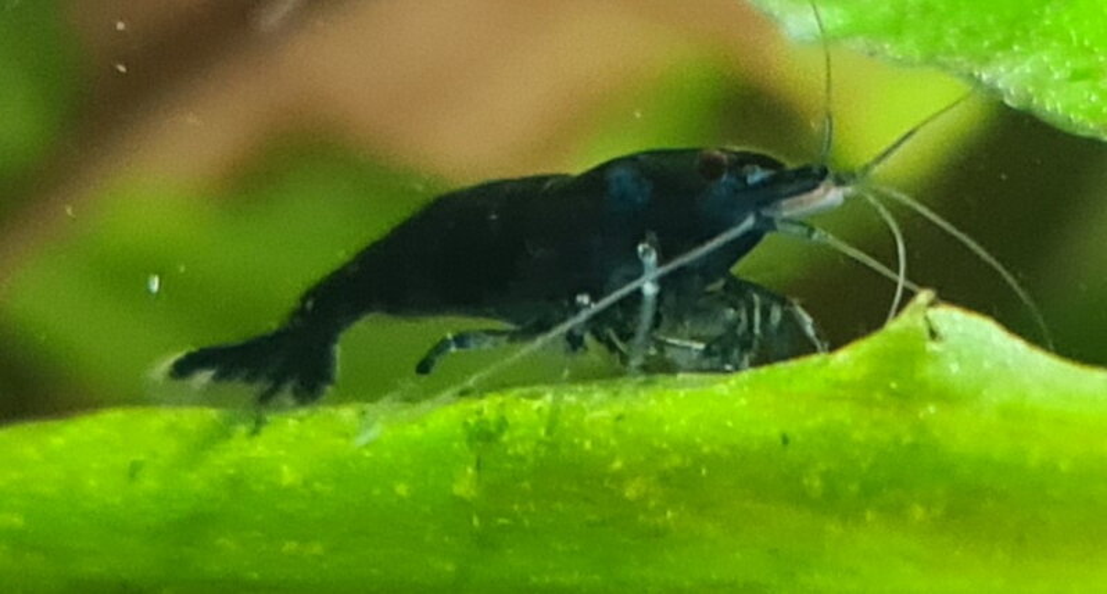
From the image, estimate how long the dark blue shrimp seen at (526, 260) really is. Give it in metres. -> In real life, the dark blue shrimp seen at (526, 260) is about 0.022m long.
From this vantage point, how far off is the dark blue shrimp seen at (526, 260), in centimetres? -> From the lens, the dark blue shrimp seen at (526, 260) is about 6.0cm away.
